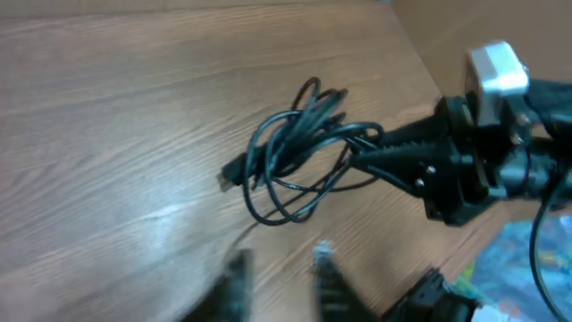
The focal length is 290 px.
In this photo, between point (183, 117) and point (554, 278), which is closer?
point (183, 117)

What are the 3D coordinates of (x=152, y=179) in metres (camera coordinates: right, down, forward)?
(-0.223, 0.030, 0.479)

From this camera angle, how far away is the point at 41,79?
1.497 ft

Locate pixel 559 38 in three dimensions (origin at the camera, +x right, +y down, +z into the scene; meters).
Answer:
(0.639, -0.288, 0.678)

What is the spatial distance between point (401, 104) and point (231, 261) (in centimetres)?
63.0

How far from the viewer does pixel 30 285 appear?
1.231 ft

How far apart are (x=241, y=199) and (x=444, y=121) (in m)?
0.378

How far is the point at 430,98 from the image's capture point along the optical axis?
0.892 metres

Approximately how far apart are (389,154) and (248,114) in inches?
15.99

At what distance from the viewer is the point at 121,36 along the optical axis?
534mm

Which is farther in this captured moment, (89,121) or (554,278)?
(554,278)

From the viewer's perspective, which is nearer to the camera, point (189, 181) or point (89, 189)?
point (89, 189)

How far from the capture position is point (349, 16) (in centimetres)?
85.3

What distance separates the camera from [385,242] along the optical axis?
644mm

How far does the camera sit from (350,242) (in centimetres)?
60.5

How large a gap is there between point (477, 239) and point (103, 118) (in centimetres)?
92.1

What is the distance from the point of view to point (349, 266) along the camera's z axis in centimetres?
58.5
